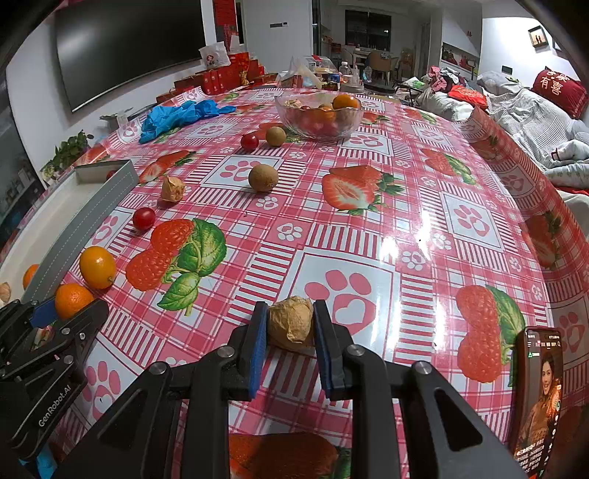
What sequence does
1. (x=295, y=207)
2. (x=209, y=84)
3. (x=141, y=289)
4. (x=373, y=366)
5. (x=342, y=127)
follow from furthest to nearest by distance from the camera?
(x=209, y=84) > (x=342, y=127) > (x=295, y=207) > (x=141, y=289) > (x=373, y=366)

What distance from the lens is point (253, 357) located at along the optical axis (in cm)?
7.7

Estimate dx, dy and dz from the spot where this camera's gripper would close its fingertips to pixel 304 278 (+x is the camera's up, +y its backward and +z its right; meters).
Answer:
(0.020, -0.015, 0.009)

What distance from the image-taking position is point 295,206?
18.9cm

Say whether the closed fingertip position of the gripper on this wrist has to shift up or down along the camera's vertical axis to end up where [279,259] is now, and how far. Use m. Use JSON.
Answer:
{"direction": "up", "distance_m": 0.032}

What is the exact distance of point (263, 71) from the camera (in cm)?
230.2

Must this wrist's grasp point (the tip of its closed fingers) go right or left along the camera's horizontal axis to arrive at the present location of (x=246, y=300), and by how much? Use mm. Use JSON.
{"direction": "left", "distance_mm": 27}

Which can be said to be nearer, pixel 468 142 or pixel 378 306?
pixel 378 306

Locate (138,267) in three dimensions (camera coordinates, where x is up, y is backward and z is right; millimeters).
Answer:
(-13, -155, -122)

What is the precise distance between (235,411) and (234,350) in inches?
1.85

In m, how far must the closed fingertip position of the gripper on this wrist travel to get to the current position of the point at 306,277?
0.028

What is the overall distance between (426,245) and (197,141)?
33.5 cm

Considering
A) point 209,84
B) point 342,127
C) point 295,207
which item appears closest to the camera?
point 295,207

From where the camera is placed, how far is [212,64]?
5.274 ft

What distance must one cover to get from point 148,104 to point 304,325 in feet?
8.099

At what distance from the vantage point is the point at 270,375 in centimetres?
10.7

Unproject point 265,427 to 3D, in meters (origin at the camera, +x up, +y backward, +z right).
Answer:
(-0.088, -0.088, -0.011)

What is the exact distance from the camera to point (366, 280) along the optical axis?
0.141 metres

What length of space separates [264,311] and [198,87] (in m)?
0.722

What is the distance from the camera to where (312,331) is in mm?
105

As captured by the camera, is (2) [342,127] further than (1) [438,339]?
Yes

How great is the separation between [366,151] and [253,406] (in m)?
0.283

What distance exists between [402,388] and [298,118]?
0.286m

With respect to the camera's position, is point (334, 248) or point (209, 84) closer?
point (334, 248)

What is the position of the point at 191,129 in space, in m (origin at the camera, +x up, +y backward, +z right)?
(0.226, -0.347, -0.179)

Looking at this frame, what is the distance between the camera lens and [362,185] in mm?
207

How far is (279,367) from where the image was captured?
4.30 inches
